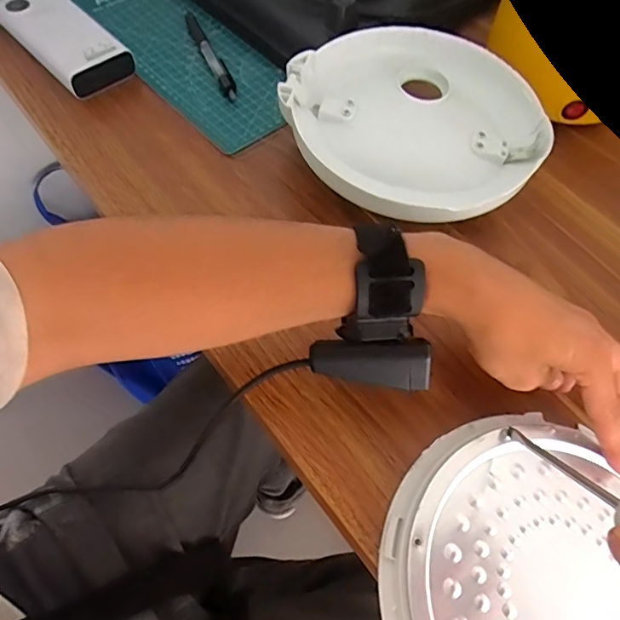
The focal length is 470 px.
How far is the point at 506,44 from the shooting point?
22.48 inches

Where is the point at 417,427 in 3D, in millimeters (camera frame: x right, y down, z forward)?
(72, 79, 318)

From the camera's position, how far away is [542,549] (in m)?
0.276

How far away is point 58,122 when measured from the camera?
0.424m

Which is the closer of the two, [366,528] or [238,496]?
[366,528]

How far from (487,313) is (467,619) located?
16.5 centimetres

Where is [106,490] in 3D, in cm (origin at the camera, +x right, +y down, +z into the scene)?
(-18.2, 16.1, 42.2)

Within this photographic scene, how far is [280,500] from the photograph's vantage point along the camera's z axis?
0.806m

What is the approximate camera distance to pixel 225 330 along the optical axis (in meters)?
0.250

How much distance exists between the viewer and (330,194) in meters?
0.402

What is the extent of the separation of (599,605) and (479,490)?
8.5 centimetres

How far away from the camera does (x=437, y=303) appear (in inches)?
9.75

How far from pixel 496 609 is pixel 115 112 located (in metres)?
0.490

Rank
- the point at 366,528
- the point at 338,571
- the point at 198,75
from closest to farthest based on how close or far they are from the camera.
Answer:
the point at 366,528
the point at 198,75
the point at 338,571

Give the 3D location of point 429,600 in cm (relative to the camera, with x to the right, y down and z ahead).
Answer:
(6.4, 15.6, 25.3)

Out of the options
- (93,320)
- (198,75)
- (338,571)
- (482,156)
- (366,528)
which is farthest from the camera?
(338,571)

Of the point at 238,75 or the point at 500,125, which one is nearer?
the point at 500,125

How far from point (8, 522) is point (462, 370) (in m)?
0.412

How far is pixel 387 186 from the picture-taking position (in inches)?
15.12

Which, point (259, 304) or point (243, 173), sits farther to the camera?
point (243, 173)

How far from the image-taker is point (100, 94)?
455 millimetres

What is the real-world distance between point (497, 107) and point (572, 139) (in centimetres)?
7.7

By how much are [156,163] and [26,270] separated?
0.790 ft
